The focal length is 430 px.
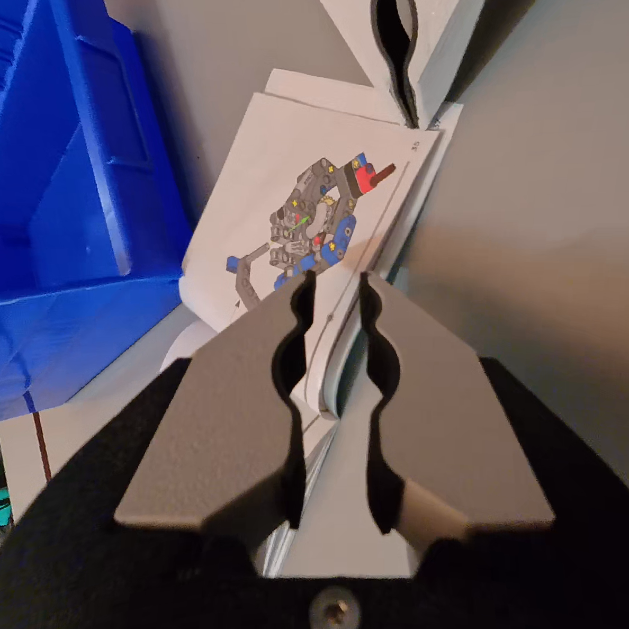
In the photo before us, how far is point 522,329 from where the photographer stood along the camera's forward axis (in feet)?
0.44

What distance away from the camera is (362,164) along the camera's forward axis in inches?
6.63

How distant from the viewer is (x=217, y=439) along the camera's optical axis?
0.08 meters

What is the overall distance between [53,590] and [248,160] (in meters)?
0.19

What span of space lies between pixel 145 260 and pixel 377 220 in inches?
4.50

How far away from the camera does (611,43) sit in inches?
4.49

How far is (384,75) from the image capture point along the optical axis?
0.13m

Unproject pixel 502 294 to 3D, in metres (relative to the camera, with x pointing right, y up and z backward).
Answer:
(0.063, 0.007, -0.137)

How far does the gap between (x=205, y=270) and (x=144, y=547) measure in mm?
163

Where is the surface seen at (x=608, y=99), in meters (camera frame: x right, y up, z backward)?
(0.082, 0.060, -0.115)

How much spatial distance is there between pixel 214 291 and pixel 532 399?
0.518ft

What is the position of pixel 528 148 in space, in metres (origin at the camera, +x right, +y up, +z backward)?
(0.067, 0.052, -0.130)

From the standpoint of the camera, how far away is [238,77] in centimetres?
22.3

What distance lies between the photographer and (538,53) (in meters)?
0.13

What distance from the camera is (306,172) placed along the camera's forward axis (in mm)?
185

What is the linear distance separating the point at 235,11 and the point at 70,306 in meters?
0.17

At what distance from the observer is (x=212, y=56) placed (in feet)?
0.78
